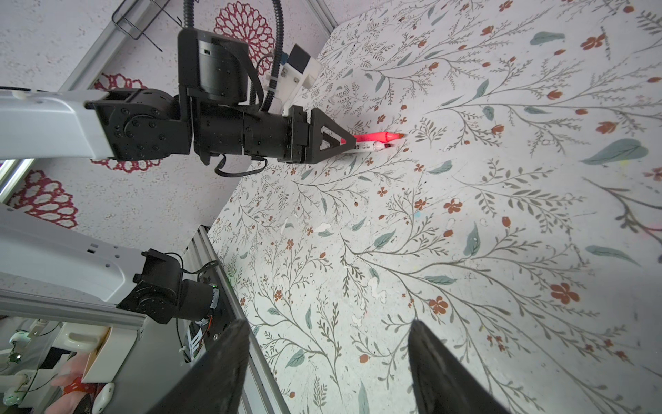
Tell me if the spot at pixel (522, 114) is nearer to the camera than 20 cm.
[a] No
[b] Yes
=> a
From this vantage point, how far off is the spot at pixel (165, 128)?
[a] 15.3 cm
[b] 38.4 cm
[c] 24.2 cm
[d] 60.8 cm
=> c
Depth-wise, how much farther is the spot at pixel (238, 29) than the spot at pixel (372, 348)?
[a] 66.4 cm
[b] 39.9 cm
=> b
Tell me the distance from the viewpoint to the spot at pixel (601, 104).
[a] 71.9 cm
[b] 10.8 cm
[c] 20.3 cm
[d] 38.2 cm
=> c
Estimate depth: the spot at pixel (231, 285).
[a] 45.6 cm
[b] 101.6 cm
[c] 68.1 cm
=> a
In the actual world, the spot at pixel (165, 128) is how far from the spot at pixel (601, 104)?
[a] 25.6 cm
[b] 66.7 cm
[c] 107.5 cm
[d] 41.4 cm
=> d
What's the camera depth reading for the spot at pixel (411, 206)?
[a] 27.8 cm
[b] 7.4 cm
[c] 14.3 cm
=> a
